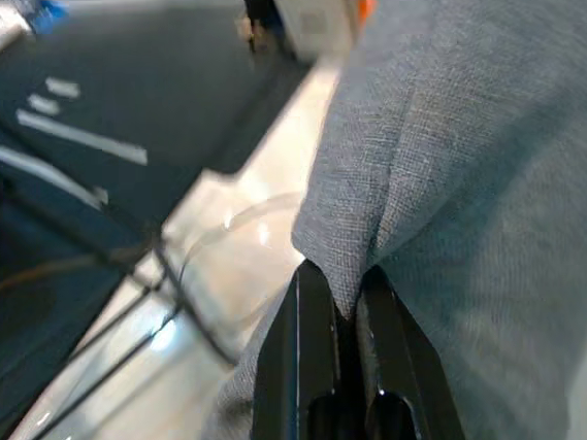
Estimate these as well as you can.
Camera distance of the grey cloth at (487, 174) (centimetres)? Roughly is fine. That's 10 cm.
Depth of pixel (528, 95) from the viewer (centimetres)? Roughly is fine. I'd estimate 10 cm.
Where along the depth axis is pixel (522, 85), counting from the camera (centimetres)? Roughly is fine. Maybe 10 cm.
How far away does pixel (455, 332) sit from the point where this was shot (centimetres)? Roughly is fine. Somewhere near 11 cm.
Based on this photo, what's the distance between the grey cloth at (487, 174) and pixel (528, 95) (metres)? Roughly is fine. Looks like 0.02 m.
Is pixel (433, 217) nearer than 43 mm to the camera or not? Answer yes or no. no
